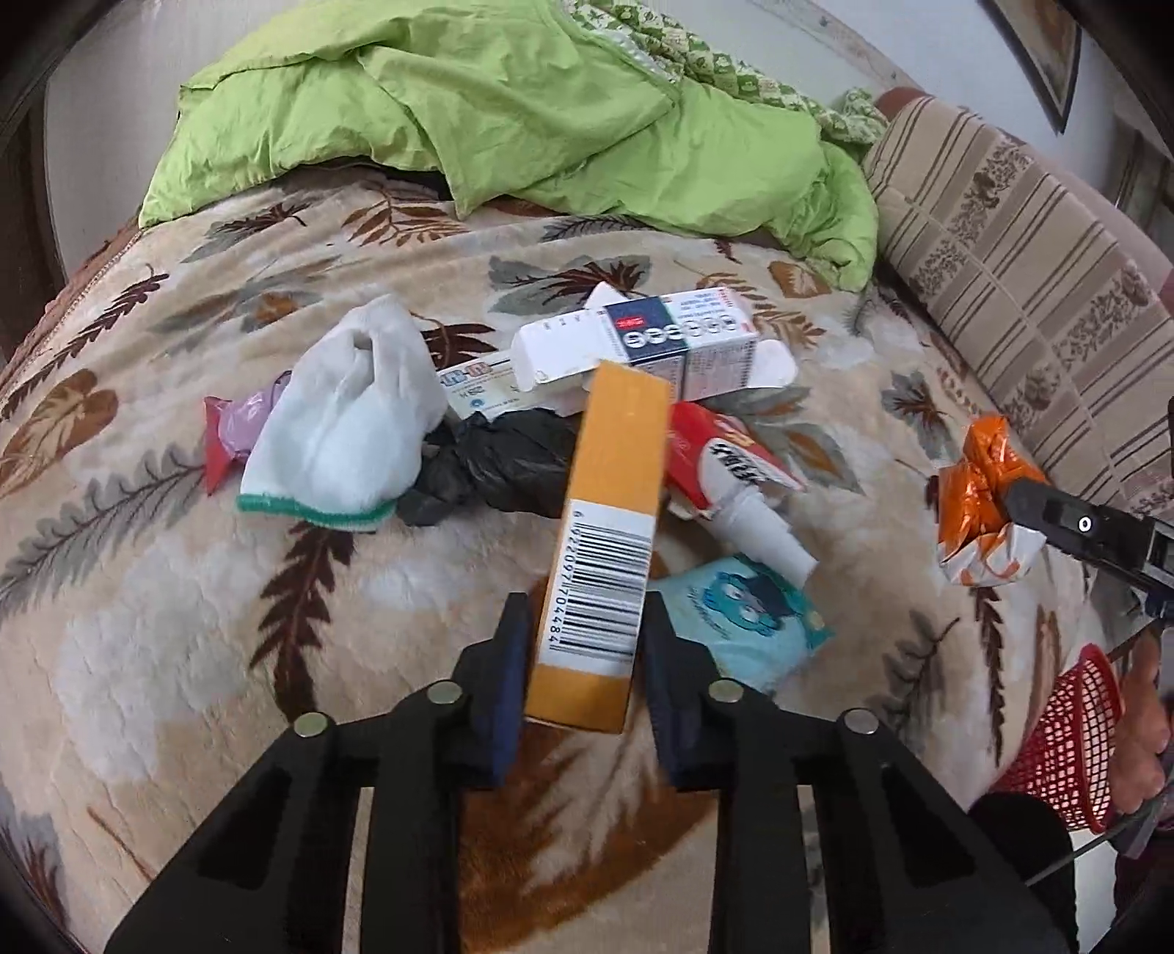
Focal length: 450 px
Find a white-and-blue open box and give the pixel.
(661, 345)

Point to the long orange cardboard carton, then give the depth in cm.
(606, 528), 11.3 centimetres

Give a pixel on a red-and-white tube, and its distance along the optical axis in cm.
(727, 462), 18.2 centimetres

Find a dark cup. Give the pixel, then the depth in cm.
This image doesn't seem to have a dark cup in it.

